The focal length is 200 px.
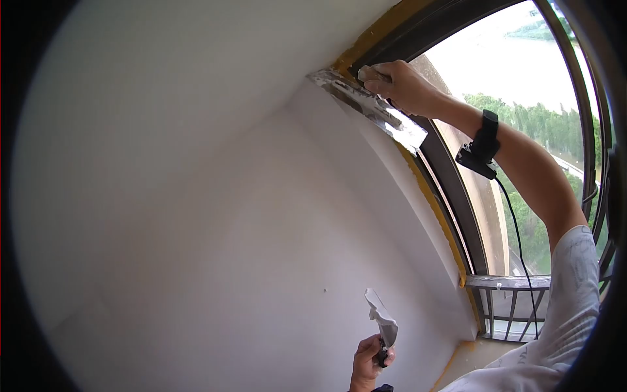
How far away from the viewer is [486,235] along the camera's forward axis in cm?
105.7

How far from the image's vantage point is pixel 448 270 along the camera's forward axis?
510mm

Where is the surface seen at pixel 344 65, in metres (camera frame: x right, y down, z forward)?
(0.060, -0.266, 0.350)

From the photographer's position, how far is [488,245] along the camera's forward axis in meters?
1.084

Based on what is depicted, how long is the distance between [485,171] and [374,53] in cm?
28.0

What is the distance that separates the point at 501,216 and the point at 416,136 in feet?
5.204

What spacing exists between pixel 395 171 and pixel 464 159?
0.194 m

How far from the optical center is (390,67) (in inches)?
9.56

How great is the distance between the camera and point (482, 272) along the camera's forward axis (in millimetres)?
518

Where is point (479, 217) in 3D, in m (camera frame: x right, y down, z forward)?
(1.107, 0.152, 1.010)

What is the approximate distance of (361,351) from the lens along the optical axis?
1.043 feet

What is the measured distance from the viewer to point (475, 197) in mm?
988

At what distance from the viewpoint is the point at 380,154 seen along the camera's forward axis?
410mm

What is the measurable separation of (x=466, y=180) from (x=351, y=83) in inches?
39.99

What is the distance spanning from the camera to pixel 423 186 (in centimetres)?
44.2

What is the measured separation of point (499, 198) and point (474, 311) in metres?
1.032

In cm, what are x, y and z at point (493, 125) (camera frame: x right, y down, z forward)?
(21.1, -8.2, 15.5)
